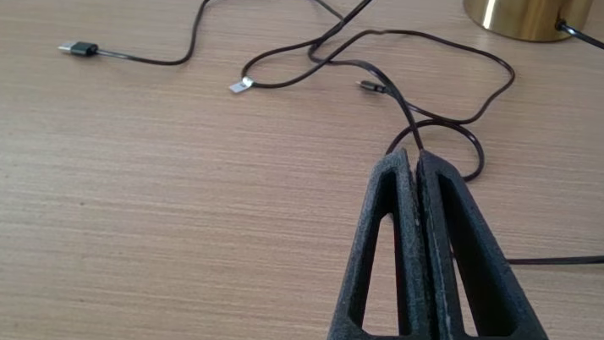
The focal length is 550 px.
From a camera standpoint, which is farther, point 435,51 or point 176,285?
point 435,51

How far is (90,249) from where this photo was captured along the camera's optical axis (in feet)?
1.119

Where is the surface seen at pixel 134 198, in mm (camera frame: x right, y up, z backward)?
(-108, -19, -369)

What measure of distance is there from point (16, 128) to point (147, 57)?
0.116 meters

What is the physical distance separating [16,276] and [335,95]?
24.9cm

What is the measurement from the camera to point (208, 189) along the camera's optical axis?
14.62 inches

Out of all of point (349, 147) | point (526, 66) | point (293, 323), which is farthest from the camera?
point (526, 66)

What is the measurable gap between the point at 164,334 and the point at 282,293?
0.218 ft

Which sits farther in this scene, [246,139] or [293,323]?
[246,139]

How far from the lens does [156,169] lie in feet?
1.265

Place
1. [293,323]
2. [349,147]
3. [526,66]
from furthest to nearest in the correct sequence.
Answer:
[526,66], [349,147], [293,323]

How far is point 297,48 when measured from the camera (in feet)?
1.545

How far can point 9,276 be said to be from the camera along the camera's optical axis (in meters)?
0.331

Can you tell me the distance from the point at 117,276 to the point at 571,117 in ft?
1.146

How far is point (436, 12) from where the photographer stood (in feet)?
1.721

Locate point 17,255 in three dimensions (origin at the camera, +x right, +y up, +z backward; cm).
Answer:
(-16.6, -5.1, -34.0)

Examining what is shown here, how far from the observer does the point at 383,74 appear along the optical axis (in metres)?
0.457

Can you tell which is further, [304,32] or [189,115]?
[304,32]

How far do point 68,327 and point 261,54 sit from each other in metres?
0.268

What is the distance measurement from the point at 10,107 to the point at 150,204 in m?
0.154

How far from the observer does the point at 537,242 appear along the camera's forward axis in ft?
1.101

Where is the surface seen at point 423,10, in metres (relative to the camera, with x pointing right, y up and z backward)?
(0.119, 0.156, -0.527)

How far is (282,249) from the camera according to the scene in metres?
0.336
